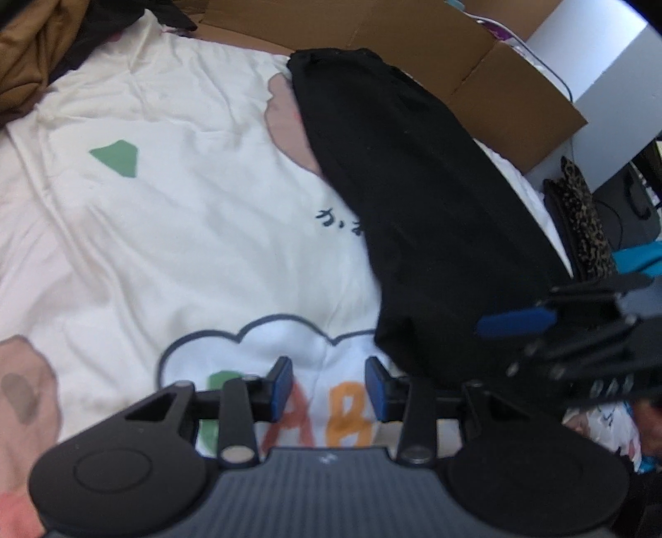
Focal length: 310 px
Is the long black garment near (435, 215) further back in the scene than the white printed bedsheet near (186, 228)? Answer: yes
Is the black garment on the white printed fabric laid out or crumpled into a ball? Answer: The black garment is laid out lengthwise on the fabric.
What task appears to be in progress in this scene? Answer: The grippers appear to be handling or folding clothing on a fabric-covered surface.
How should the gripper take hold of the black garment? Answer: Pinch an edge gently and lift slowly.
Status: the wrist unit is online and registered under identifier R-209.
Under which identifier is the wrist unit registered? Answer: R-209
